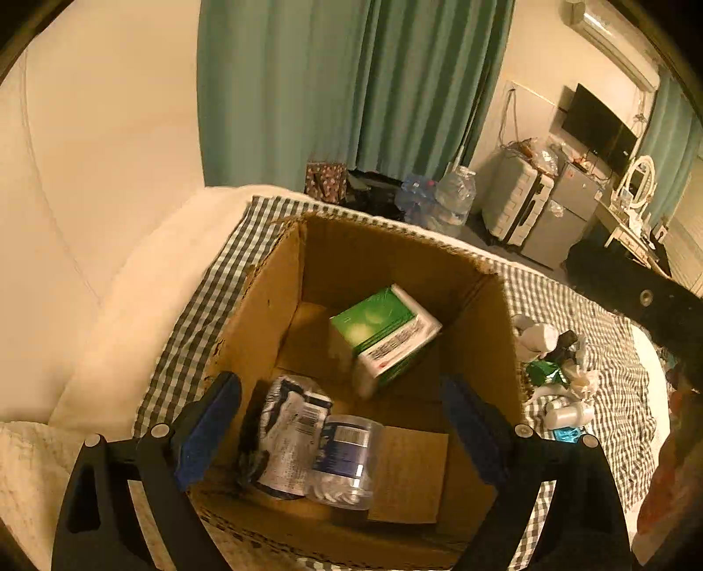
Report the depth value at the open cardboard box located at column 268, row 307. Its depth is about 9.1 in.
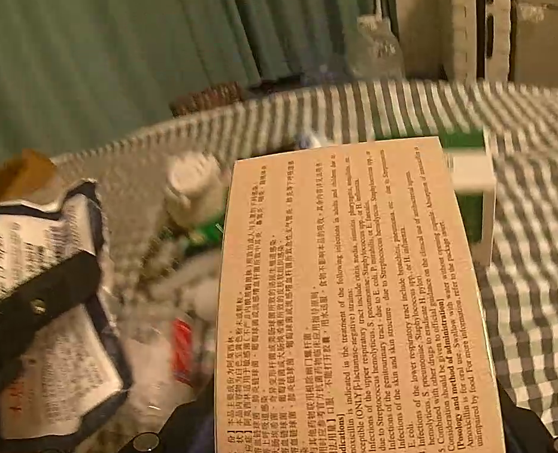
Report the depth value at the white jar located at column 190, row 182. Its depth is about 13.5 in.
